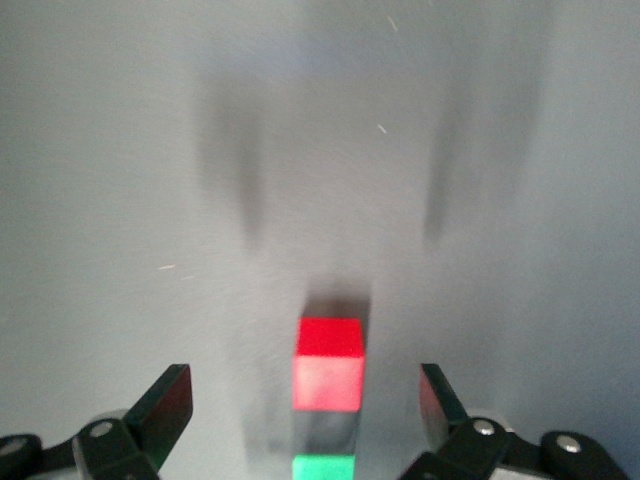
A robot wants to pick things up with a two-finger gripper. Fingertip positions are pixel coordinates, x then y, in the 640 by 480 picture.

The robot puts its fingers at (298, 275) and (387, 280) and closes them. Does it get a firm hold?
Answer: No

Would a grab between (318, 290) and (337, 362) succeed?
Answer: No

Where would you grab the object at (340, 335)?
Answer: [[278, 349], [378, 348]]

